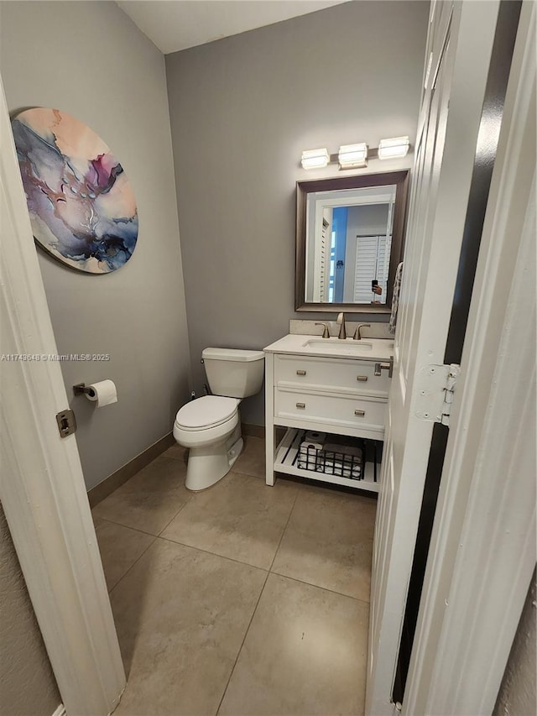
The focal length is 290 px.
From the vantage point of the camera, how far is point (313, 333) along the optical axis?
6.48 ft

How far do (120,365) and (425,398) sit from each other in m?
1.73

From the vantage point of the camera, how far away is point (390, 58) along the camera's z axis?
154 cm

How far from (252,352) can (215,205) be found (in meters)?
1.07

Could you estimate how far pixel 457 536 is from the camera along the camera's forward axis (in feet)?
1.47

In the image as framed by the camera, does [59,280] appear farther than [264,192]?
No

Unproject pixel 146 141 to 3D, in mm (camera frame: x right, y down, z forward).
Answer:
(-771, -1367, 1811)

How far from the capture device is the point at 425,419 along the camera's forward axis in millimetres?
510

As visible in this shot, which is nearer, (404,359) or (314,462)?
(404,359)

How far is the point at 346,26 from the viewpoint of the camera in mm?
1573

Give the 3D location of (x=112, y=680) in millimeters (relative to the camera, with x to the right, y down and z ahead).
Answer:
(-460, 948, 844)

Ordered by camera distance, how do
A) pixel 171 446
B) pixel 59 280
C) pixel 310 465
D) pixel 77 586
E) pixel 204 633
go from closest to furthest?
pixel 77 586 → pixel 204 633 → pixel 59 280 → pixel 310 465 → pixel 171 446

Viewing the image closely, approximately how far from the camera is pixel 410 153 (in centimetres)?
160

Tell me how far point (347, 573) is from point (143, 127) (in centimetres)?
269

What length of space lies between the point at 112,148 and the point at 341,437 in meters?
2.25

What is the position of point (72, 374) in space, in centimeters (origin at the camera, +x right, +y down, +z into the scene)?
(-101, 9, 149)

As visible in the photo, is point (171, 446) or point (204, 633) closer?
point (204, 633)

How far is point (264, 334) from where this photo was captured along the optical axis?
212 centimetres

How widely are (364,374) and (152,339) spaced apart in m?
1.41

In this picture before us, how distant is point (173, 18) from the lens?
1.63 metres

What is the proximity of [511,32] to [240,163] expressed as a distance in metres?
1.77

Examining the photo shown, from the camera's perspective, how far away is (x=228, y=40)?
1.75m

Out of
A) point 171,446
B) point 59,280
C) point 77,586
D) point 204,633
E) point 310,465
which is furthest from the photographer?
point 171,446
